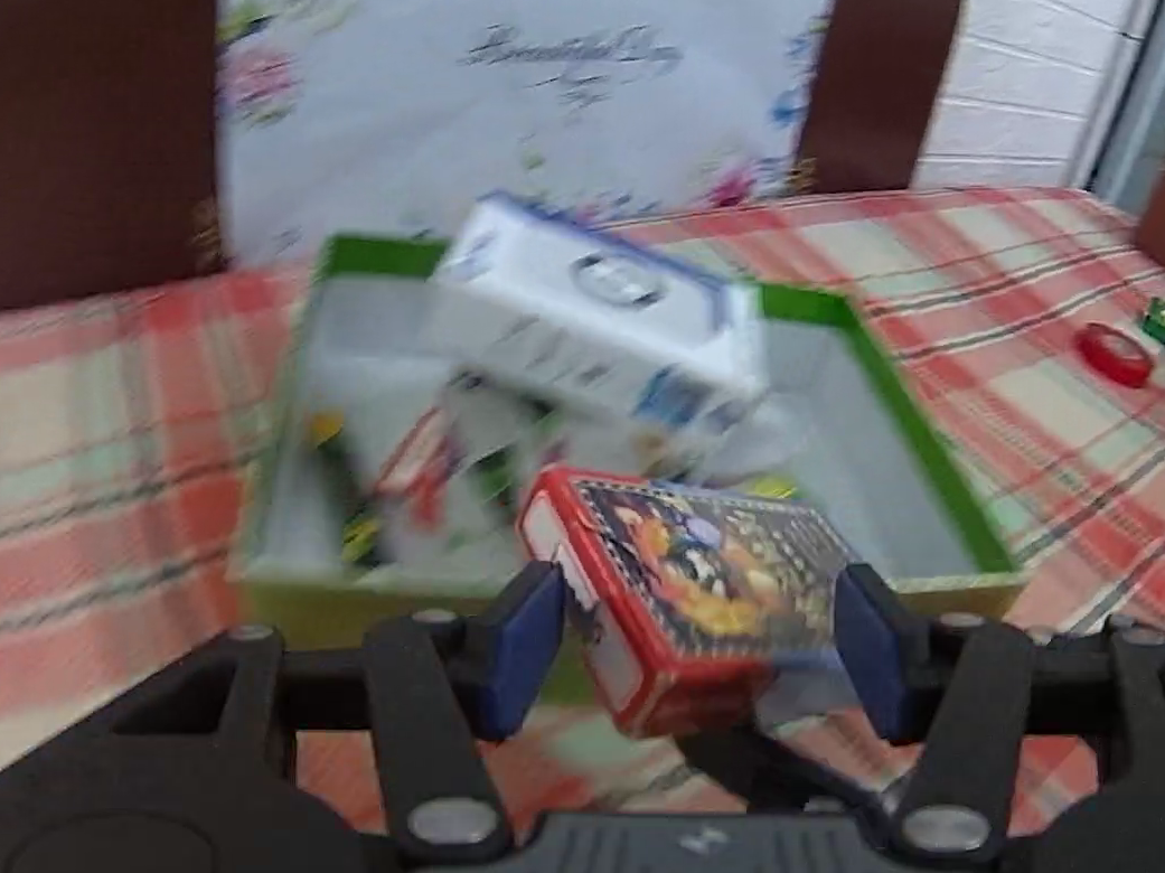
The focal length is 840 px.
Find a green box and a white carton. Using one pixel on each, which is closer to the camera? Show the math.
Green box: at (872, 460), depth: about 41.4 cm
White carton: at (585, 319), depth: about 27.3 cm
Comparison: 27.3 < 41.4
Closer to the camera: white carton
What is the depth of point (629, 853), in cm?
5.7
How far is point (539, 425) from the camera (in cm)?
29.3
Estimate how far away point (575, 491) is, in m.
0.156
